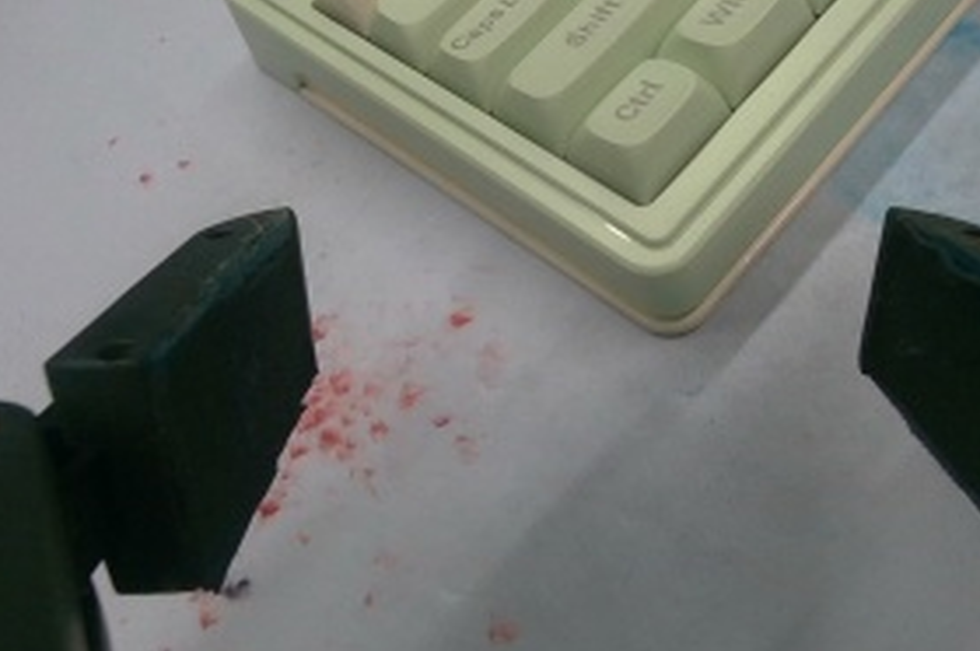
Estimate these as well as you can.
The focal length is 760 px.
What's the grasp width for the Ctrl key near x=645, y=131? Use a full sentence.
Answer:
For the Ctrl key near x=645, y=131, the width is 22 mm.
